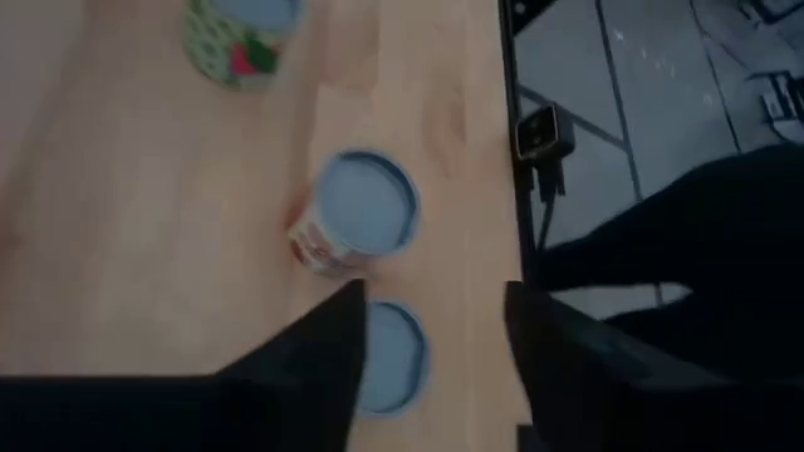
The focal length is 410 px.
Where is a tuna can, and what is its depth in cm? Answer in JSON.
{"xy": [356, 215], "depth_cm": 23.0}
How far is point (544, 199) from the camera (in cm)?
37.1
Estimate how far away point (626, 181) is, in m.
1.922
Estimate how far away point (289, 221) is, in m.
0.261
